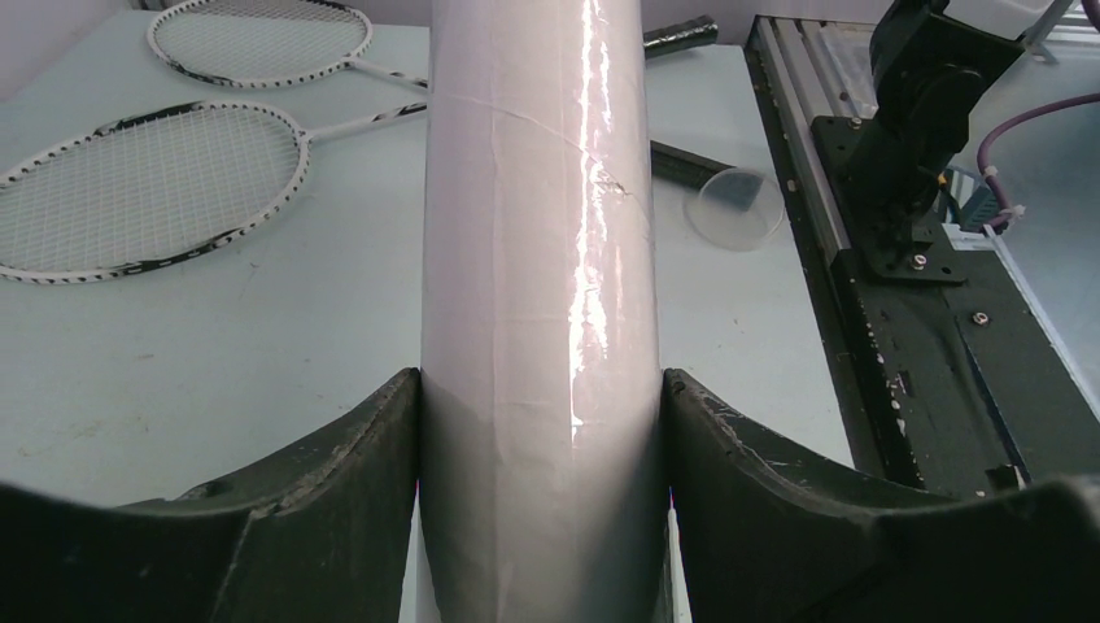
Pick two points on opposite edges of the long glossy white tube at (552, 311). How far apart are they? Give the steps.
Real size ≈ 5.4 cm
Opposite edges: (423, 311), (654, 311)
Apparent size = 654 − 423 = 231 px
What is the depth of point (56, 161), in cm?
45.5
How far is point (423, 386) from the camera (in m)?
0.132
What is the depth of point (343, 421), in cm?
10.5
